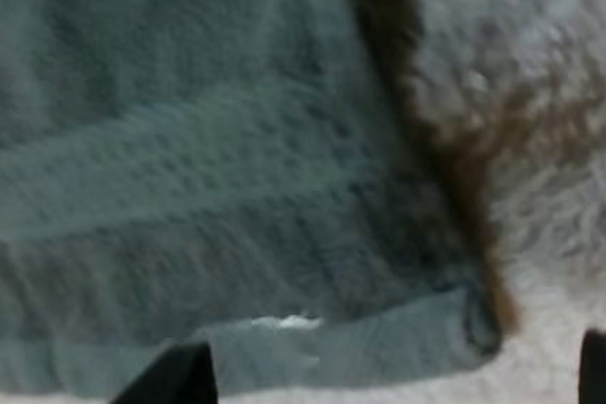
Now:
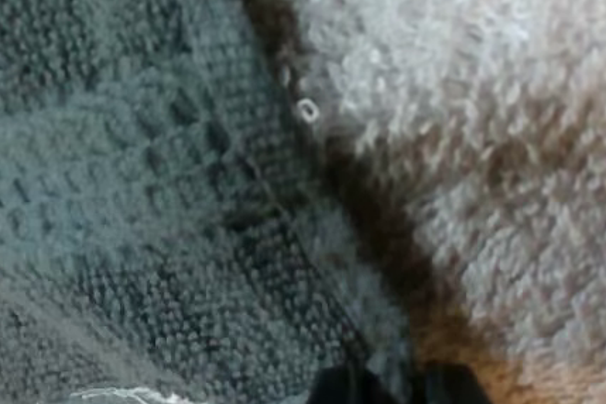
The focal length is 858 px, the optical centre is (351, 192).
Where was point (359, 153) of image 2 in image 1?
[527, 119]
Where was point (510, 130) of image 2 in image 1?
out of view
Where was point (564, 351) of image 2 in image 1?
out of view
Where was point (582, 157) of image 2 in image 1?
out of view
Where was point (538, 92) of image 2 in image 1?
out of view
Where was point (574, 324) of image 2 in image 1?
out of view
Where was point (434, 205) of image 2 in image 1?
[591, 164]
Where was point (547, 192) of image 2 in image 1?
out of view
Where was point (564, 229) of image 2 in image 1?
out of view
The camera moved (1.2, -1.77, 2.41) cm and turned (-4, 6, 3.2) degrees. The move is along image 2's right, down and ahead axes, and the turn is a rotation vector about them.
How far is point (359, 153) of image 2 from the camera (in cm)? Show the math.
Same point in image 1: (527, 119)
Lens distortion: small
With the camera's turn undone = (527, 119) rotated by (4, -6, -3.2) degrees = (430, 53)
Parallax in y = 53 - 153 = -100 px
Pixels from centre = 53 - 192 = -139 px
Depth = (focal length * move down - pixels from centre * move ahead) / parallax = (858 * (-1.77) - (-139) * 2.41) / (-100) = (-1518.66 - (-334.99)) / (-100) = -1183.67 / (-100) = 11.8 cm
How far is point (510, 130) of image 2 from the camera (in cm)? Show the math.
Same point in image 1: out of view, so can't triangulate
Estimated depth ≈ 10.5 cm
